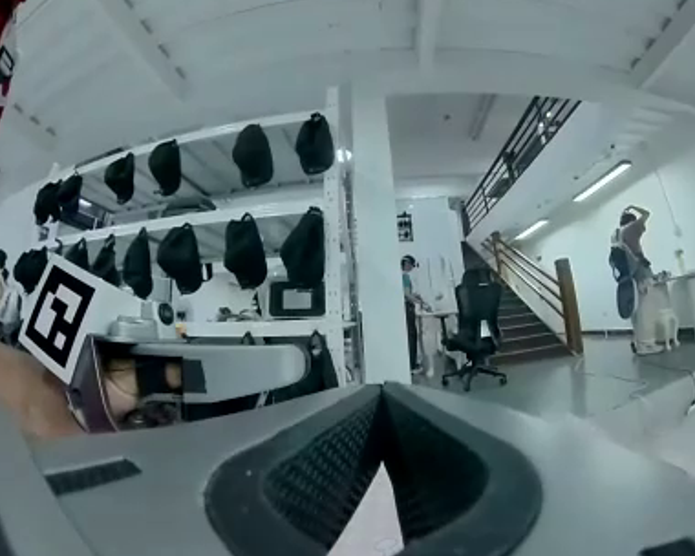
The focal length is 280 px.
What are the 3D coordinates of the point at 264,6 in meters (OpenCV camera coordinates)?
(-0.603, -1.716, 1.287)

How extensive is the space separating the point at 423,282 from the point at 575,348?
224.2 centimetres

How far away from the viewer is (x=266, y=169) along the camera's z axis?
41.60 inches

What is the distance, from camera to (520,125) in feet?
12.167

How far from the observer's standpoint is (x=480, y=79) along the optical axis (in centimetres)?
155.6

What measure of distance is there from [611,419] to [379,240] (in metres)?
1.618

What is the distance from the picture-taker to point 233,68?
1.775 meters

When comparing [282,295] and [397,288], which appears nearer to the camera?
[282,295]

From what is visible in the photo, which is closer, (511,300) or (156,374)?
(156,374)

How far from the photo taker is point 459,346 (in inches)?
102.48

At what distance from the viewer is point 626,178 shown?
8.674 ft

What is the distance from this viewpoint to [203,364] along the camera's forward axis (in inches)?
6.15

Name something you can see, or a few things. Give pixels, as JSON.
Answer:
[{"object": "mat", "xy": [366, 523]}]

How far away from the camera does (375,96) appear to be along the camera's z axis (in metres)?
1.555

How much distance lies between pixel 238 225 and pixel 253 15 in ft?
5.247

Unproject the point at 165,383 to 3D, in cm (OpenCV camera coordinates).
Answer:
(-11.1, 6.5, 15.4)

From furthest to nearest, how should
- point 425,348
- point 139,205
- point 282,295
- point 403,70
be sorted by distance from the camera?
point 425,348 > point 139,205 > point 403,70 > point 282,295

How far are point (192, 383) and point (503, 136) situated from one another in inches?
220.38
